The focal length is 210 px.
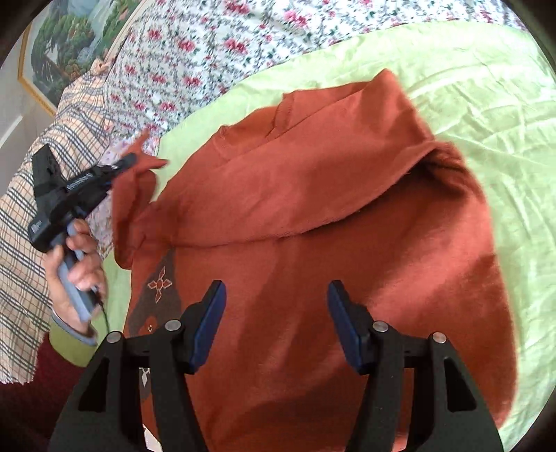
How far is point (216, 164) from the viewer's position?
0.326 m

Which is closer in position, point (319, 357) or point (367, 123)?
point (319, 357)

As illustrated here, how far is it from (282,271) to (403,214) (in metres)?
0.107

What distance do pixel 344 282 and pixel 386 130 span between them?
5.89 inches

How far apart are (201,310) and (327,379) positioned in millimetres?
82

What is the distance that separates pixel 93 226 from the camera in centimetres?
49.6

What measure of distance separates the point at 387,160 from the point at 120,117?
30.92 inches

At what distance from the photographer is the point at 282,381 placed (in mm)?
114

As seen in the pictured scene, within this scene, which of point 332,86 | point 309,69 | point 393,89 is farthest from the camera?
point 309,69

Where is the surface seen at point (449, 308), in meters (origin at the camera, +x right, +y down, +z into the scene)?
(0.094, 0.042, 0.082)

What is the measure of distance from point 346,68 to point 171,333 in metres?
0.385

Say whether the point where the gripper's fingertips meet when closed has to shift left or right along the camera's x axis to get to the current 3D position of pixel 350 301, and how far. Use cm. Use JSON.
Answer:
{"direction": "right", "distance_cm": 3.3}

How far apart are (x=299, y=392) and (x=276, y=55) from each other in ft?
1.679

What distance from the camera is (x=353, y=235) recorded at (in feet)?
0.503

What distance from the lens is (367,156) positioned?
17.2 centimetres

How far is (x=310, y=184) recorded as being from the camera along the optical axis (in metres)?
0.201

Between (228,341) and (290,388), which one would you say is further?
(228,341)

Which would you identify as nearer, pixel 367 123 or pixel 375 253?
pixel 375 253

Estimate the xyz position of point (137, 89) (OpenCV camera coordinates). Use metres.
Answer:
(-0.393, -0.399, 0.412)

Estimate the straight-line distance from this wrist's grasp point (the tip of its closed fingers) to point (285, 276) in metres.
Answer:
0.046

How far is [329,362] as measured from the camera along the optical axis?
105mm

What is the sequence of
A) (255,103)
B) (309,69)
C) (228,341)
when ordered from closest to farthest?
1. (228,341)
2. (309,69)
3. (255,103)

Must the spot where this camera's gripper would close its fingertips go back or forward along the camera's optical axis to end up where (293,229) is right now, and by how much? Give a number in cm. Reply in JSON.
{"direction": "forward", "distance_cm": 6.1}

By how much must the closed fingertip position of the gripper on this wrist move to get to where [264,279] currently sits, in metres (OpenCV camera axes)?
(-0.011, 0.007, 0.056)

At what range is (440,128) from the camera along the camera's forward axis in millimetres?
142

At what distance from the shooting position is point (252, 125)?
12.00 inches

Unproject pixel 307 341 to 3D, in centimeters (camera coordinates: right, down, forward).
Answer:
(2.0, 7.3, 12.4)
